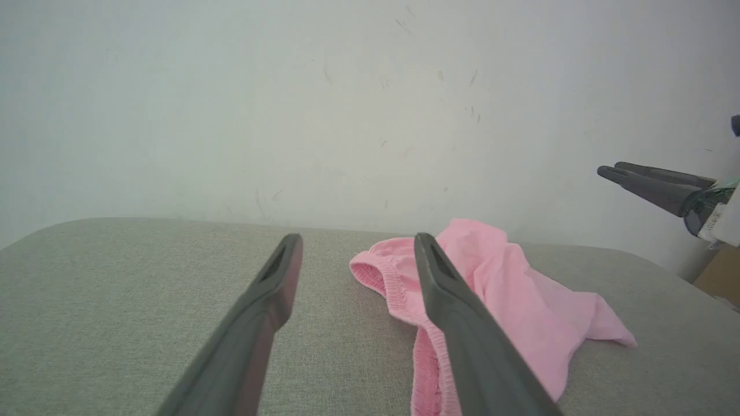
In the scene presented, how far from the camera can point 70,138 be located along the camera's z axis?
47.9 centimetres

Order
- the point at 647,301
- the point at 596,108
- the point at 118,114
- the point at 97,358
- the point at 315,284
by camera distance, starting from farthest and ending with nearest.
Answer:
the point at 596,108, the point at 118,114, the point at 647,301, the point at 315,284, the point at 97,358

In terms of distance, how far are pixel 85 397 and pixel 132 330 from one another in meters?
0.059

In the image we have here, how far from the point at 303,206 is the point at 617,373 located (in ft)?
1.774

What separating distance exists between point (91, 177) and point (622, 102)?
3.551ft

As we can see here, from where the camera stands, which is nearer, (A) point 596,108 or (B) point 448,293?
(B) point 448,293

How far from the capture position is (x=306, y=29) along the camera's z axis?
1.490 feet

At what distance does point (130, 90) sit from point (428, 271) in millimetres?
610

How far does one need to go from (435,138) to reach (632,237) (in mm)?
653

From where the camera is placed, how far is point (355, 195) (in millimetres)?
599

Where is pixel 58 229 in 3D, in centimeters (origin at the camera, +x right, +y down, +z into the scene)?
(-43.7, 1.0, 37.5)

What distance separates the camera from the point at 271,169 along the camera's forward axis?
552mm

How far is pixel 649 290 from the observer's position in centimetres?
42.6

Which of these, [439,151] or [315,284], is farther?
[439,151]

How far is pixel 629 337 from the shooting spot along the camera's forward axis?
30.5 centimetres

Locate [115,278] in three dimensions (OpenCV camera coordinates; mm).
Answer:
(-269, 60, 290)

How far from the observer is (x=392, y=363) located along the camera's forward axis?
0.245 meters

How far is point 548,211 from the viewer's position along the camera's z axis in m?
0.677

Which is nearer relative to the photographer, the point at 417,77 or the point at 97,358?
the point at 97,358

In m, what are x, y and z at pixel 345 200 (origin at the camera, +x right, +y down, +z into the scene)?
(-0.051, -0.046, 0.603)

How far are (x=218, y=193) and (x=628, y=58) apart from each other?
2.840 ft

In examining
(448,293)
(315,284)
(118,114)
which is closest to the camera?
(448,293)

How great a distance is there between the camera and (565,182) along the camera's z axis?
2.114 feet
